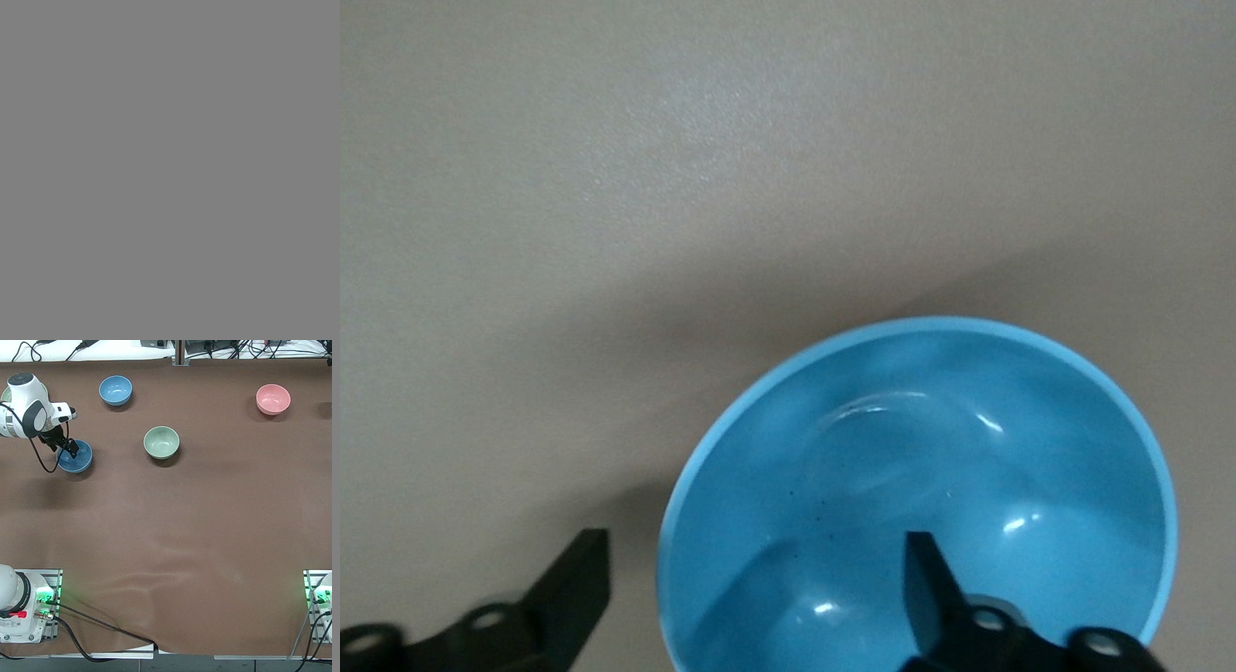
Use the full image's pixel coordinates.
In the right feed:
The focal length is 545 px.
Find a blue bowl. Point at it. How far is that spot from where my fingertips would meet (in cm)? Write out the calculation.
Where the fingertips would meet: pixel (758, 547), depth ≈ 16.4 cm
Blue bowl: pixel (943, 449), depth ≈ 17.9 cm
Ahead = object depth - fingertip depth = 17.9 - 16.4 = 1.5 cm
Right of the fingertips ≈ 6.0 cm
Down from the fingertips ≈ -2.7 cm
Total distance = sqrt(ahead^2 + right^2 + down^2) = sqrt(1.5^2 + 6.0^2 + (-2.7)^2) = 6.7 cm
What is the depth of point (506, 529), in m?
0.183
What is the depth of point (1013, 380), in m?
0.156
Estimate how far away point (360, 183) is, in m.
0.158
